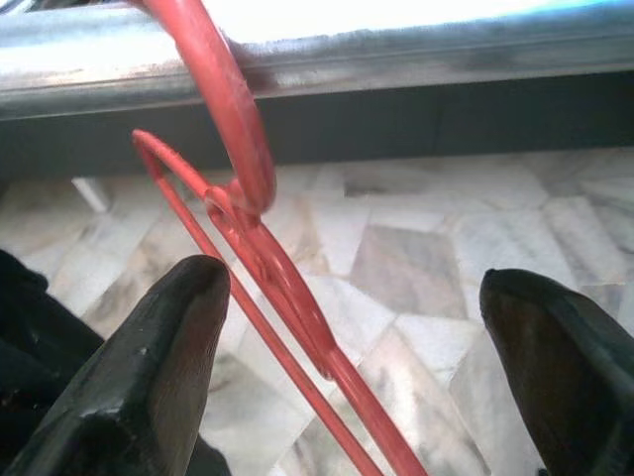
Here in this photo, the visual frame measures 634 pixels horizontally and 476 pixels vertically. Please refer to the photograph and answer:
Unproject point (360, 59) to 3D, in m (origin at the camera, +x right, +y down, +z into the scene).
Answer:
(0.008, -0.039, 0.087)

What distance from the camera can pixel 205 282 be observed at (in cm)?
8.4

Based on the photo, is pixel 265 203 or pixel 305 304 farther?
pixel 305 304

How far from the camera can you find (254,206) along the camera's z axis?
0.250 ft

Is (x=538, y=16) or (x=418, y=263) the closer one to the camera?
(x=538, y=16)

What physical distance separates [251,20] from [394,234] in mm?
1017

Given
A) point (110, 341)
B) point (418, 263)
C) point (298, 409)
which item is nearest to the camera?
point (110, 341)

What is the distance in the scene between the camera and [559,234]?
1014 mm

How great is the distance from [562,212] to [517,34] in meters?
1.145

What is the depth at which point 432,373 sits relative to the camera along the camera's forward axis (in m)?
0.828

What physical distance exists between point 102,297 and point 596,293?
46.76 inches

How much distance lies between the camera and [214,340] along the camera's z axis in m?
0.094

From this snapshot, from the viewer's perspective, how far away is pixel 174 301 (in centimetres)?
7.3

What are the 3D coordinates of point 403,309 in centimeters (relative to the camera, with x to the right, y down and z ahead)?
(18.9, 16.3, 92.7)

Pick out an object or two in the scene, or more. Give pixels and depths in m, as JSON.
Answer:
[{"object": "rail", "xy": [328, 56], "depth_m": 0.087}]

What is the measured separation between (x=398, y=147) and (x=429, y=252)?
287 mm

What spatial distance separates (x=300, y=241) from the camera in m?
1.081

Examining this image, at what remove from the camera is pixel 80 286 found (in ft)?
3.456
